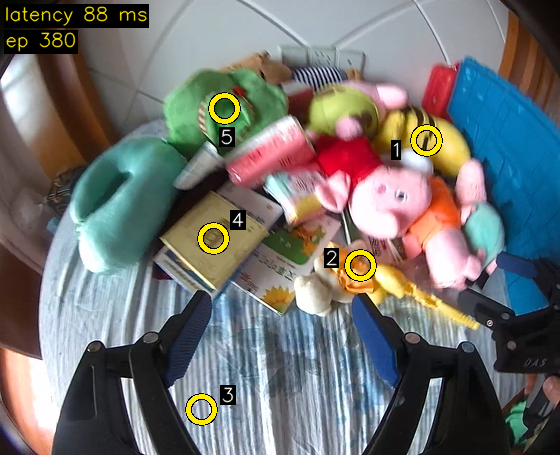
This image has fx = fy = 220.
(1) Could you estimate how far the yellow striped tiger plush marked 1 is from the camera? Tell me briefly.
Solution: 266 millimeters.
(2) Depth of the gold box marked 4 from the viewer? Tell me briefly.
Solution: Estimated at 257 millimeters.
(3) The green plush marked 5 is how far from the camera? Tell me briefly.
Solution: 289 millimeters or so.
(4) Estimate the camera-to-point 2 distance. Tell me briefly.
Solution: Roughly 248 millimeters from the viewpoint.
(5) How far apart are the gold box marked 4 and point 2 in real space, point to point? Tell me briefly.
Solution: approx 183 millimeters
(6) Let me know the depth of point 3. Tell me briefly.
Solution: Point 3 sits about 191 millimeters away.
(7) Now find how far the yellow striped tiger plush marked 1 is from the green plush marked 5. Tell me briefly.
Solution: About 332 millimeters.
